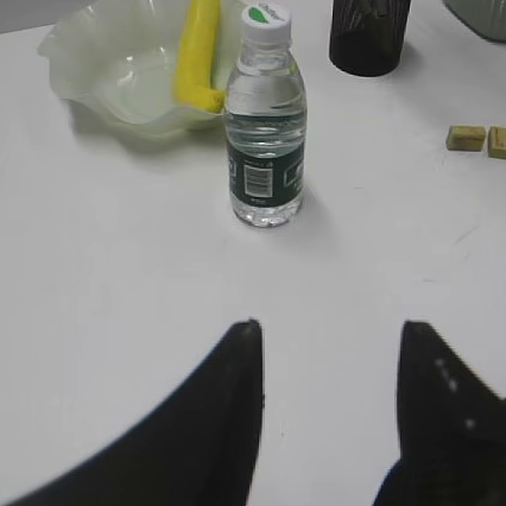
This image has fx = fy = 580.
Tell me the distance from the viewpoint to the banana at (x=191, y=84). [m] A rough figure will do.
0.53 m
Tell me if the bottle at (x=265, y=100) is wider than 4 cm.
yes
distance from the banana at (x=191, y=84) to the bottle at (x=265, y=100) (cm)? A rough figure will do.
17 cm
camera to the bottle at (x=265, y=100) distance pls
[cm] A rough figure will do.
38 cm
